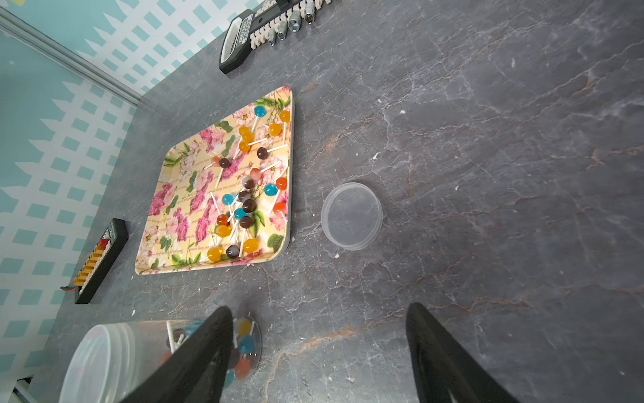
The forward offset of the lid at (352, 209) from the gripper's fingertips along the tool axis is 11.6 cm.
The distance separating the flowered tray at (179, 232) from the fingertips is 31.9 cm.
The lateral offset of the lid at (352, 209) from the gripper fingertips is 3.1 cm to the right.
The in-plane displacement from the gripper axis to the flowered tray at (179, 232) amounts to 20.8 cm to the left and 11.0 cm down.
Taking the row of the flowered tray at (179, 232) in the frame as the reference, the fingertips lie below it.
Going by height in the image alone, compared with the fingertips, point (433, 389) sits lower.
